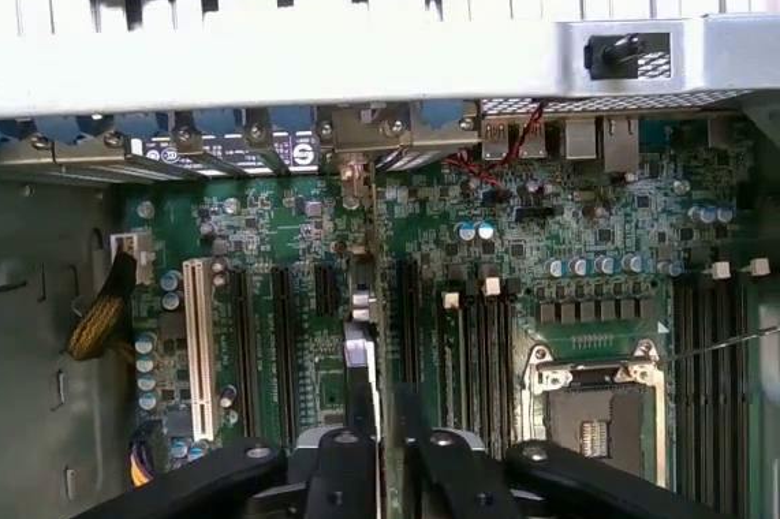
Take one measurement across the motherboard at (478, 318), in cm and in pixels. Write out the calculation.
Real size ≈ 31.5 cm
Endpoints: (133, 318), (749, 318)
Apparent size = 749 − 133 = 616 px
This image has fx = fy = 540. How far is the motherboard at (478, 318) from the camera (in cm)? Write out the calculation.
Distance from the camera = focal length × real size ÷ apparent size = 540 × 31.5 ÷ 616 = 27.6 cm
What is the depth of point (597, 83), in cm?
11.8
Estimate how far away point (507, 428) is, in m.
0.272
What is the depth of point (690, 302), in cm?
27.4
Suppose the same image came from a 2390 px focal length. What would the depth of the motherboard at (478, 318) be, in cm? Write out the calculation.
Distance from the camera = focal length × real size ÷ apparent size = 2390 × 31.5 ÷ 616 = 122.2 cm
